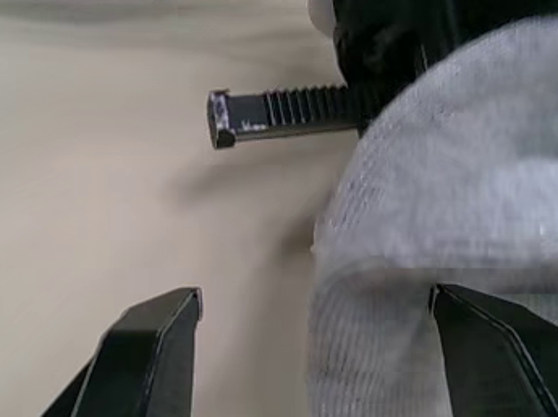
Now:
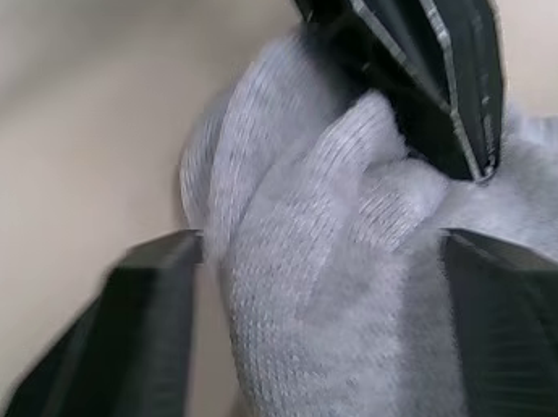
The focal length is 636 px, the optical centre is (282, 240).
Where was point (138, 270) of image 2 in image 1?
on the gripper
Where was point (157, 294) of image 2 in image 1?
on the gripper
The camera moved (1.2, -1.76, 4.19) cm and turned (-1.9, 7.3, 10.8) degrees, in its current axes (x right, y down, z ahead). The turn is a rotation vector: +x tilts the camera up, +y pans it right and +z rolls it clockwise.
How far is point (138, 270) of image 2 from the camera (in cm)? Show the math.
In image 1: it moves with the camera, so can't triangulate
Depth ≈ 8.2 cm
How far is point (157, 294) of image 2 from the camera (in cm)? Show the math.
In image 1: it moves with the camera, so can't triangulate
Depth ≈ 7.8 cm
